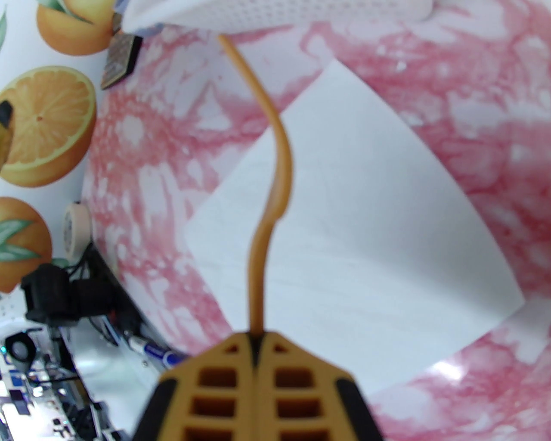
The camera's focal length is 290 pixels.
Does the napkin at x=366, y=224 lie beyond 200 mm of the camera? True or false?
false
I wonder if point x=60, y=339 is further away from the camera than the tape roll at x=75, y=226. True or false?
true
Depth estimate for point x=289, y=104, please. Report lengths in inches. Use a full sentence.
Point x=289, y=104 appears at a camera distance of 8.0 in.
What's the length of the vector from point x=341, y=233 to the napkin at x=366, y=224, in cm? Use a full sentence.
The 3D distance between point x=341, y=233 and the napkin at x=366, y=224 comes to 1.7 cm.
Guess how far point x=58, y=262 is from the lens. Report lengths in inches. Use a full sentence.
The camera is separated from point x=58, y=262 by 23.6 in.
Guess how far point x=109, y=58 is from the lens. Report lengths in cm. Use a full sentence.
Along the camera's viewing axis, point x=109, y=58 is 45.3 cm out.
